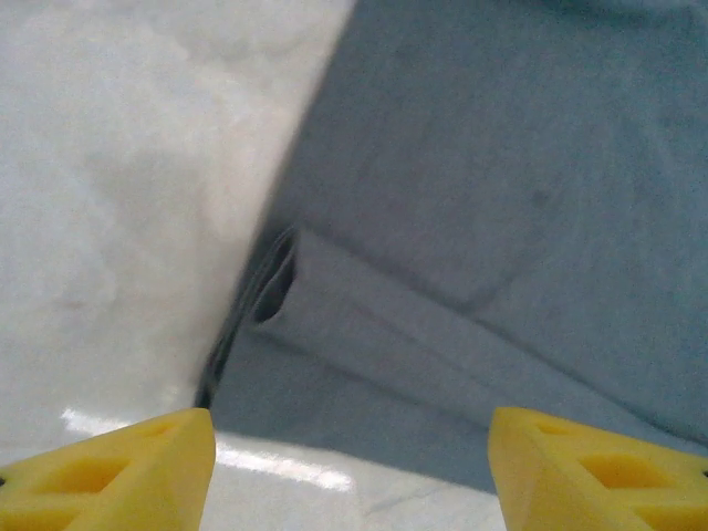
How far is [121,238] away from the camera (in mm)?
142

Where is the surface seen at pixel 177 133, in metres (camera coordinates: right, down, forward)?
(-0.056, -0.044, 0.143)

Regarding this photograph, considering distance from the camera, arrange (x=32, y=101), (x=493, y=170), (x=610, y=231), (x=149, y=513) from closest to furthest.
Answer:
(x=149, y=513)
(x=32, y=101)
(x=493, y=170)
(x=610, y=231)

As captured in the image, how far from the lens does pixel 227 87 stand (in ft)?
0.480

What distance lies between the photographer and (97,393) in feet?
0.481

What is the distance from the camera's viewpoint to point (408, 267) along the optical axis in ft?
0.607

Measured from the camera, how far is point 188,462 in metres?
0.081

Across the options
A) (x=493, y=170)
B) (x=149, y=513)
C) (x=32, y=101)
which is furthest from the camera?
(x=493, y=170)

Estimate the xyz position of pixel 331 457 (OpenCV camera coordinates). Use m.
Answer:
(-0.007, 0.082, 0.186)

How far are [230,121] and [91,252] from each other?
6.3 cm

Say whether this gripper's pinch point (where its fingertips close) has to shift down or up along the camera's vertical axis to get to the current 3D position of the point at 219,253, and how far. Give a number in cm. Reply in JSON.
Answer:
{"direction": "up", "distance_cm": 4.0}

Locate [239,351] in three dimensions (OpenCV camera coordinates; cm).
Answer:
(-4.0, 3.1, 16.2)

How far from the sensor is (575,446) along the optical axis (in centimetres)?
7.2

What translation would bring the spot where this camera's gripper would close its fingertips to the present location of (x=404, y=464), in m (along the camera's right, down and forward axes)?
(0.026, 0.056, 0.108)

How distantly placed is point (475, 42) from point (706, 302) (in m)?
0.231

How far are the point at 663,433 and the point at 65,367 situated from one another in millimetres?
333

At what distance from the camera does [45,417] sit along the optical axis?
14.2cm

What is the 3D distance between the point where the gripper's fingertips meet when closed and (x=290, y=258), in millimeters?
78

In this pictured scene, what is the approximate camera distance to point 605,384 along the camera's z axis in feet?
0.816

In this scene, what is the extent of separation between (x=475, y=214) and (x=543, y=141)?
0.165 ft

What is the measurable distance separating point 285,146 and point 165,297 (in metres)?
0.068

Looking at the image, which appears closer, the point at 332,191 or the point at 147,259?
the point at 147,259

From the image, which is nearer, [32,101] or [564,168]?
[32,101]

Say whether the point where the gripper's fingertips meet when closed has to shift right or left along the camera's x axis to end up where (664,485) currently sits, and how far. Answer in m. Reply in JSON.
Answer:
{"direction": "right", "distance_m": 0.045}

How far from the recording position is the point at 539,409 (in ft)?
0.752

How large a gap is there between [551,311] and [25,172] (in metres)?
0.227
